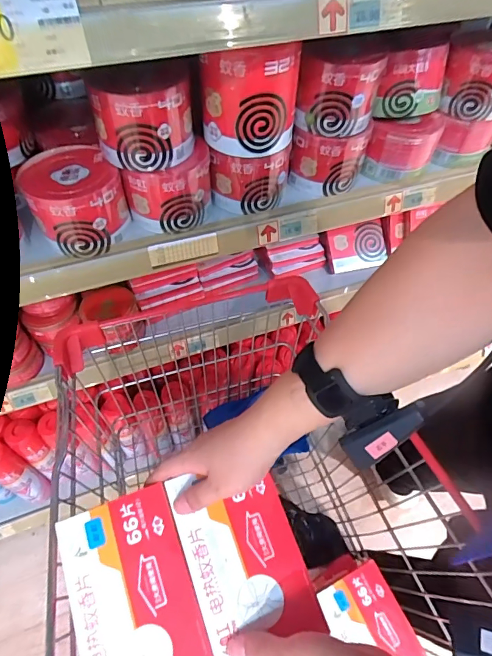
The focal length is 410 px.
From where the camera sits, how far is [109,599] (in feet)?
1.235

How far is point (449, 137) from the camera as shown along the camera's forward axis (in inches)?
29.02

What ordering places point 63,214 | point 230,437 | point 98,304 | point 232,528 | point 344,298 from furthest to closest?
1. point 344,298
2. point 98,304
3. point 63,214
4. point 232,528
5. point 230,437

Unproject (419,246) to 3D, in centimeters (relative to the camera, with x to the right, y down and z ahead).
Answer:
(10.9, -5.1, 26.1)

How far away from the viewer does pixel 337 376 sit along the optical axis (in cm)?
31.2

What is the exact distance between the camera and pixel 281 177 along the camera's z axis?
0.668 m

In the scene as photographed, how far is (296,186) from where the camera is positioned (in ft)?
2.385

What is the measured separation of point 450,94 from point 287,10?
404 mm

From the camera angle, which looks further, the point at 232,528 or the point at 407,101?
the point at 407,101

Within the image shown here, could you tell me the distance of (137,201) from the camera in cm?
61.8

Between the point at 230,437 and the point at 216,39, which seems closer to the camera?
the point at 230,437

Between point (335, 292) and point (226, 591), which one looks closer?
point (226, 591)

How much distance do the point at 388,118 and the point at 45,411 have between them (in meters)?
0.885

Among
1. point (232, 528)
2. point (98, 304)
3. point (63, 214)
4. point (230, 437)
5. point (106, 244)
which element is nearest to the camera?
point (230, 437)

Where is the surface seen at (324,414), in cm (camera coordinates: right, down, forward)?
(6.2, 6.9, 32.8)

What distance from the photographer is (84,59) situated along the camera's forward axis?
408 millimetres

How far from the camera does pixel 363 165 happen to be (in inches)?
29.04

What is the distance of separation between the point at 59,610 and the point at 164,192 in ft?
1.665

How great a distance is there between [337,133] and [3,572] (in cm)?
129.4

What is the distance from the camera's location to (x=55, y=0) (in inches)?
14.86

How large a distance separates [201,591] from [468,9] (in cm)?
72.5

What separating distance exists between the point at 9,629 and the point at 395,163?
135.1 cm

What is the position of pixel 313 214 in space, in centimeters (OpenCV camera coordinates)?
(11.5, -19.4, 70.7)
